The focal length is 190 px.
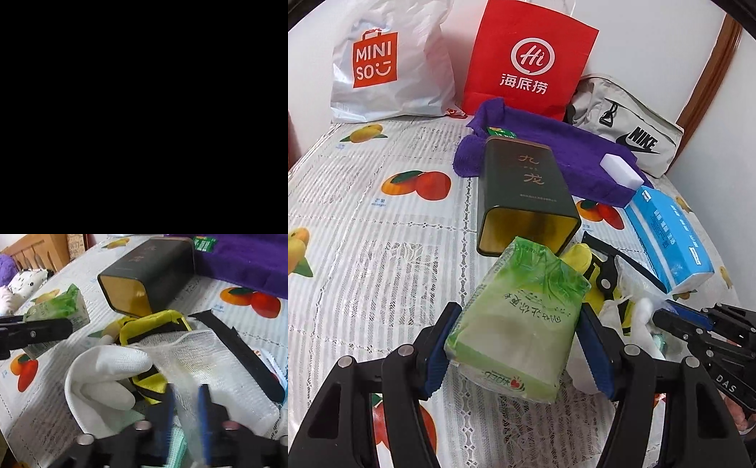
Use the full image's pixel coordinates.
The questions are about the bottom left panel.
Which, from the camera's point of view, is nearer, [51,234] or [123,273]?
[123,273]

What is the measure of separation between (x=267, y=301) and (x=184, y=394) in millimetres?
177

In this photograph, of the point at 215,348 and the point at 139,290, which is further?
the point at 139,290

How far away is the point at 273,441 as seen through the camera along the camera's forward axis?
6.1 centimetres

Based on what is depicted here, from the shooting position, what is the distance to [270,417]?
111mm

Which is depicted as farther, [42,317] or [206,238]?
[206,238]

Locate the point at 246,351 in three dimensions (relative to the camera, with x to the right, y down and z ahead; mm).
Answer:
(96, 1, 156)

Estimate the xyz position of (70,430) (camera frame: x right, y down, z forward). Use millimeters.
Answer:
(-77, 78, 166)

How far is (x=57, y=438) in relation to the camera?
0.164 m

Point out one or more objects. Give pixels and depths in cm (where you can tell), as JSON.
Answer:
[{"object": "yellow-black strap", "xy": [153, 324], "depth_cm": 18.6}, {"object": "black strip", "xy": [244, 354], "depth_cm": 15.5}, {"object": "purple towel", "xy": [259, 257], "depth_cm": 25.7}, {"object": "white mesh cloth", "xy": [207, 366]}, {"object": "white glove", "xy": [105, 372], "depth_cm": 13.6}]

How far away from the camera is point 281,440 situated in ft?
0.186

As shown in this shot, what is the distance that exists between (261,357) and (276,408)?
0.058m

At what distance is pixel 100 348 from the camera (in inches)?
5.45

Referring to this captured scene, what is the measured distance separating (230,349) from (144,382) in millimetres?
85

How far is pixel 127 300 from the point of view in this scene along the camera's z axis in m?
0.220

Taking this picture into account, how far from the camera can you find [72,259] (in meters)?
0.864

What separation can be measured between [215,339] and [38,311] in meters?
0.178

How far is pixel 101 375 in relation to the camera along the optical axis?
0.447ft
